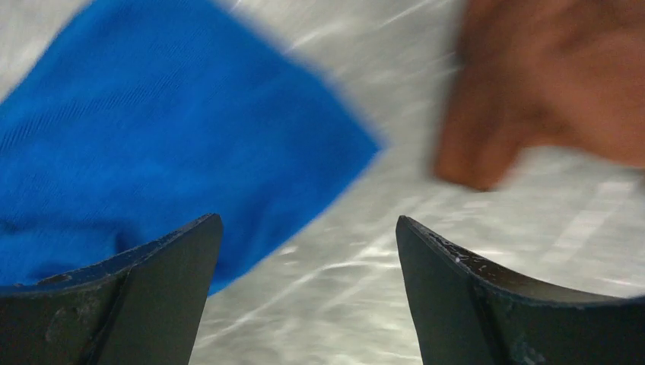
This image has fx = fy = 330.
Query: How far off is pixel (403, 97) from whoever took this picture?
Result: Around 21.6 cm.
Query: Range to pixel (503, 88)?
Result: Around 19.9 cm.
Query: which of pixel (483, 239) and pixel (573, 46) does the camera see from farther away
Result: Pixel (483, 239).
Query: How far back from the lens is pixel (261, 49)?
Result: Around 19.0 cm.
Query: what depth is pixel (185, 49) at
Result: Around 17.8 cm.
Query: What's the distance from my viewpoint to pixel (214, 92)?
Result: Around 18.7 cm.
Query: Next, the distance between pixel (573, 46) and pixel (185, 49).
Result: Around 22.6 cm.
